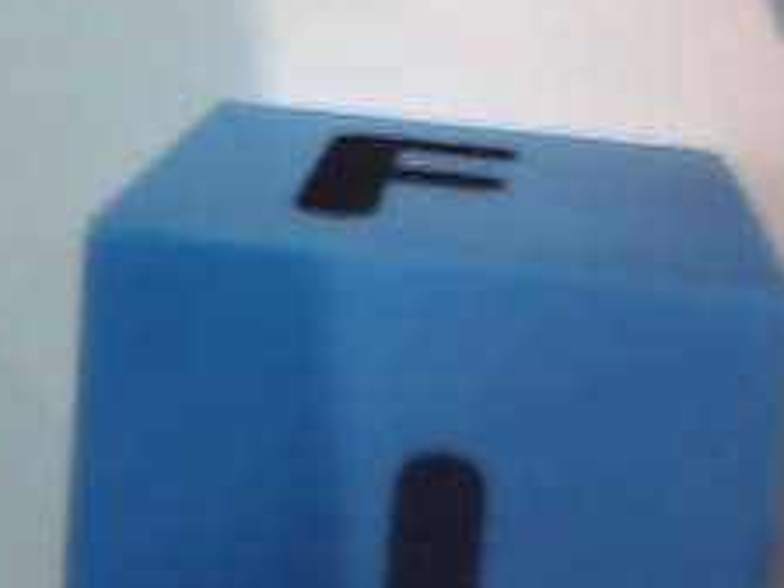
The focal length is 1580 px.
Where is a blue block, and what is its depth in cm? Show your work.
Location: (439, 407)
Endpoints: (75, 486), (768, 556)
Size in the image = √((768 − 75)² + (556 − 486)²) = 697 px
Real size ≈ 4.9 cm
Depth = focal length × real size ÷ size in the image = 1580 × 4.9 ÷ 697 = 11.1 cm
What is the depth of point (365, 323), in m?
0.109
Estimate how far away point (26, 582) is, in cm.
16.9
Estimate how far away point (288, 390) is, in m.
0.110
